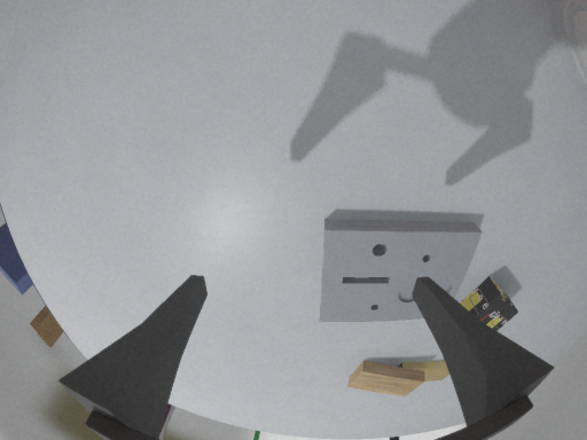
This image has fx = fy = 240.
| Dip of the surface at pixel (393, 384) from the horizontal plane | 10 degrees |
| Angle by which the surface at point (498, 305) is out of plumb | 89 degrees |
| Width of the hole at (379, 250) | 1.1 centimetres |
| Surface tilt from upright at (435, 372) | 89 degrees |
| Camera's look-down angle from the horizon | 62 degrees |
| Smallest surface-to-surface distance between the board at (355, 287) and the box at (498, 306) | 2.2 centimetres |
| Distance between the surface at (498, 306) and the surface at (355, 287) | 15.7 centimetres |
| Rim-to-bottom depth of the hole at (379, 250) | 0.8 centimetres |
